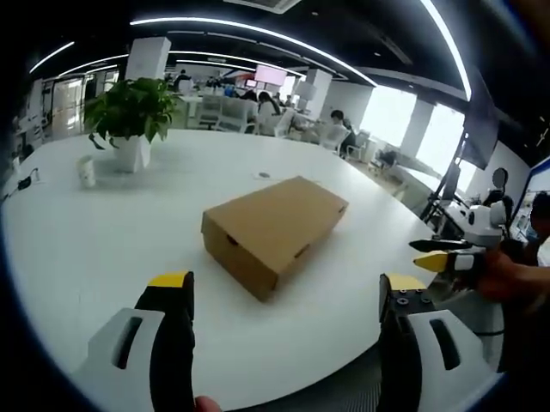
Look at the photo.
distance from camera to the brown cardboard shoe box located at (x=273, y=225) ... 28.4 cm
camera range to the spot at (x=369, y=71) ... 413.3 cm
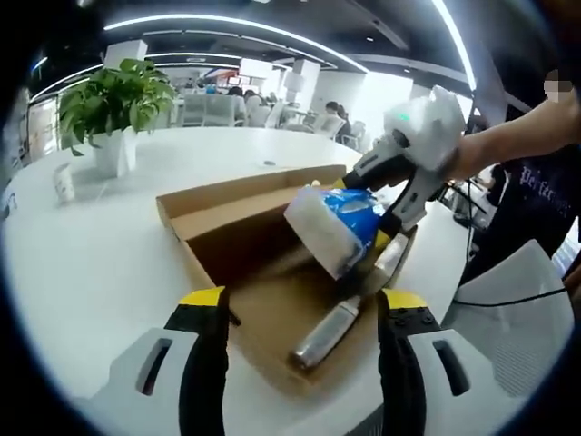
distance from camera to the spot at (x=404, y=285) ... 27.2 cm
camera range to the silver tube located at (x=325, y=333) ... 16.2 cm
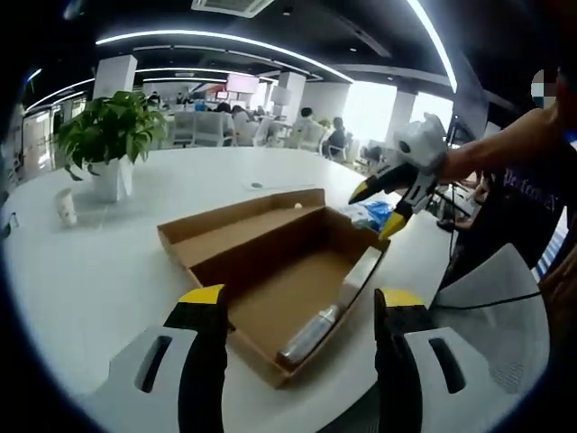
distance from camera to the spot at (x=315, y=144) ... 303.5 cm
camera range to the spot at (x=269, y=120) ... 270.2 cm
